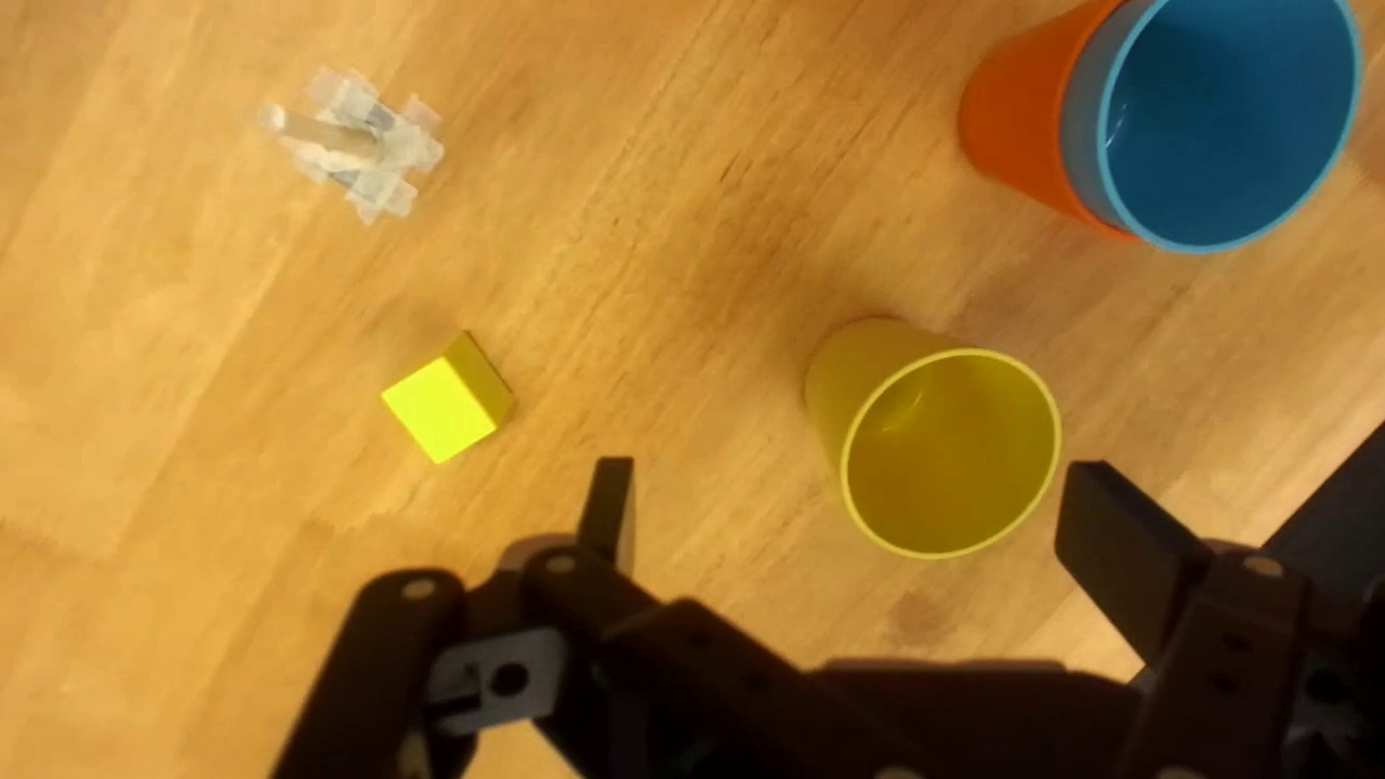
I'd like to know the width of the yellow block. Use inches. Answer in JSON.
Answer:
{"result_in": 1.6}
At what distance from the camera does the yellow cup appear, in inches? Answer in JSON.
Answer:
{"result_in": 12.7}
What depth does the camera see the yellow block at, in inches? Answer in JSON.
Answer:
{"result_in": 11.4}
